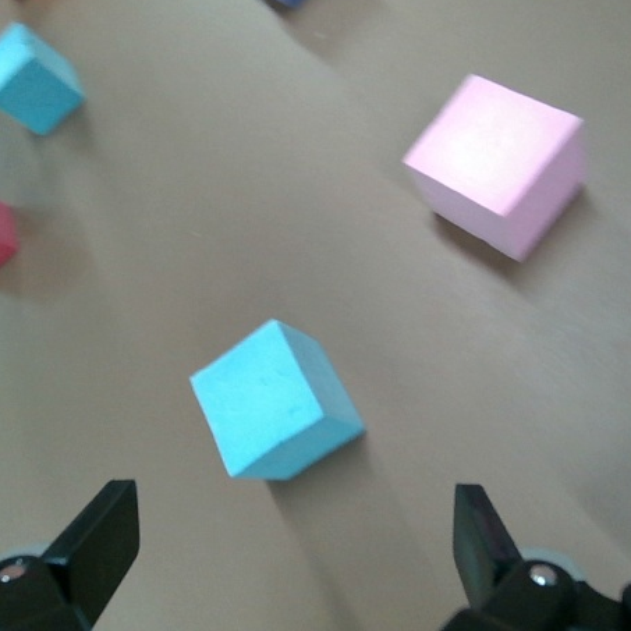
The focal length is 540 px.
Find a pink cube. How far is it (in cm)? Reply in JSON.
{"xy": [497, 165], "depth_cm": 26.2}
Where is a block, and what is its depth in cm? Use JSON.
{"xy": [279, 408], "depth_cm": 27.1}
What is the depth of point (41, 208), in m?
0.502
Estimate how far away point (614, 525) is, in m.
0.248
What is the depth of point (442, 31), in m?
0.377
